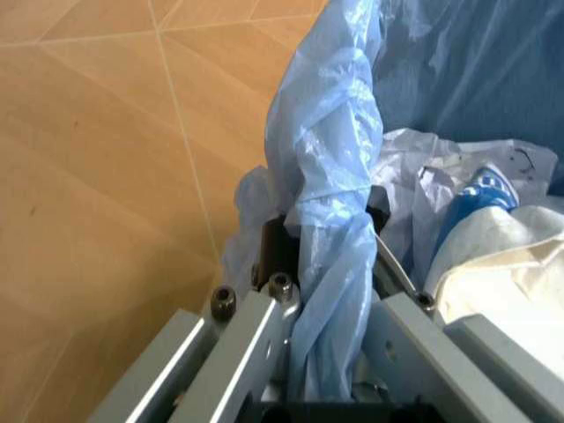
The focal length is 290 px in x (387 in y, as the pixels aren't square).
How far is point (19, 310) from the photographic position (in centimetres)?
37.8

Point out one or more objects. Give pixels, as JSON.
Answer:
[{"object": "blue-white packet", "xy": [480, 189]}]

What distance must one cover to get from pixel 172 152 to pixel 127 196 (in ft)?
0.310

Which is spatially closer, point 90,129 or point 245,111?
point 90,129

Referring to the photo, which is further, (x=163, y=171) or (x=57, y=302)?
(x=163, y=171)

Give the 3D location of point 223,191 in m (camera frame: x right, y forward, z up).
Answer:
(-0.101, 0.511, 0.030)

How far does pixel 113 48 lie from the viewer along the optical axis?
1.810 feet

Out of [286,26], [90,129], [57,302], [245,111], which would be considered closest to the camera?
[57,302]

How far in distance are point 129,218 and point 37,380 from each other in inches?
7.47

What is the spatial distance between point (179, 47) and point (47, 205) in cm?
33.1

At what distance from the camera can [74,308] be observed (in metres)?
0.394

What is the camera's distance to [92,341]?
38.7cm

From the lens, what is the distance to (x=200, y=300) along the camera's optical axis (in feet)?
1.441

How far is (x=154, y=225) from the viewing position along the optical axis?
46.0cm

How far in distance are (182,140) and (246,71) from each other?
0.191 meters

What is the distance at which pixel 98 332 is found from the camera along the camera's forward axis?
15.43 inches

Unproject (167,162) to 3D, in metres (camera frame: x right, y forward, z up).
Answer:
(-0.196, 0.502, 0.067)

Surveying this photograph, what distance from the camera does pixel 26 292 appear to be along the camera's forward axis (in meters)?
0.387
